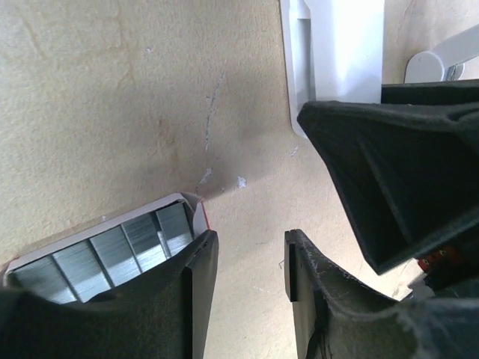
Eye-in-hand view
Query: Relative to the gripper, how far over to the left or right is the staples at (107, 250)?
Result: Probably 62 mm left.
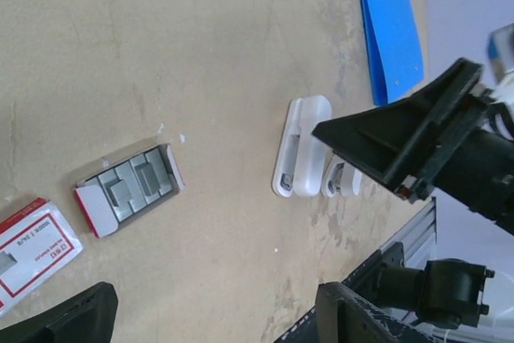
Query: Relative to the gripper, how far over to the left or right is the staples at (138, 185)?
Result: Probably 64 mm left.
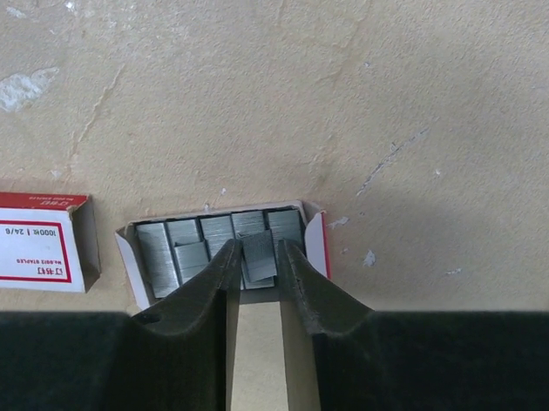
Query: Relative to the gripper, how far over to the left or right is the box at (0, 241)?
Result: Probably 104 mm left.
